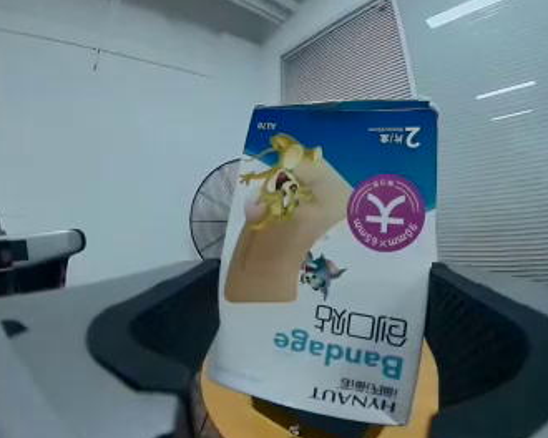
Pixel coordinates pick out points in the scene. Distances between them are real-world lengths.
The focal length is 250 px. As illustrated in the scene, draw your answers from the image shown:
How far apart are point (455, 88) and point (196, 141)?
1714 millimetres

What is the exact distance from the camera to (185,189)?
69.69 inches

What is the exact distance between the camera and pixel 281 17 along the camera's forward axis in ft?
5.585

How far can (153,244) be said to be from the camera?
1.672 meters

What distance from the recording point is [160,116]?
5.406 feet

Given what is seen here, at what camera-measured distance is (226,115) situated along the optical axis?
1911mm

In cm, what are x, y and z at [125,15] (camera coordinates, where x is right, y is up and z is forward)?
(-122.5, 141.4, 140.4)

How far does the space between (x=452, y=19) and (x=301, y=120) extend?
1.413 meters

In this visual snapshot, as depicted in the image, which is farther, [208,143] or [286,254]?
[208,143]

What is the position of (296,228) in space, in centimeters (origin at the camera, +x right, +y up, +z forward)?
(0.9, -0.4, 10.0)

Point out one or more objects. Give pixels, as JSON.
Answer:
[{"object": "carton", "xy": [336, 435]}]

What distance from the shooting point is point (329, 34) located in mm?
1411

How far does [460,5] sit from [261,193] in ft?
4.830

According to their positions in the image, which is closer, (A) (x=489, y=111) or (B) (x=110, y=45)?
(A) (x=489, y=111)

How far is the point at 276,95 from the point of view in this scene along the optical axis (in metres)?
1.918

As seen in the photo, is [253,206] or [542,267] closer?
[253,206]

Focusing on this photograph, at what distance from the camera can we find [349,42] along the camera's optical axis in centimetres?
129.0

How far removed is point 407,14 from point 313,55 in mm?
785
